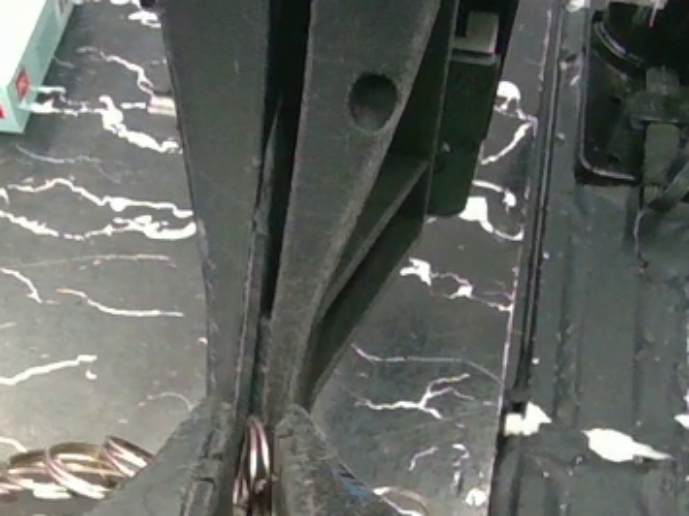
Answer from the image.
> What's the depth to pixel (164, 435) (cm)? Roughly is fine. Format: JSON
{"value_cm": 12}
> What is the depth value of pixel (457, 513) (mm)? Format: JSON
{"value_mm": 294}
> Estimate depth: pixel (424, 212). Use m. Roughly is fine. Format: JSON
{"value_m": 0.19}
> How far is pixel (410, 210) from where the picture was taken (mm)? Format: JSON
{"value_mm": 189}
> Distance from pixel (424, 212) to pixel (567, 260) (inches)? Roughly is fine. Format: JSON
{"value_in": 8}
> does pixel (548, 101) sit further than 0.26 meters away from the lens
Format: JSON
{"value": true}
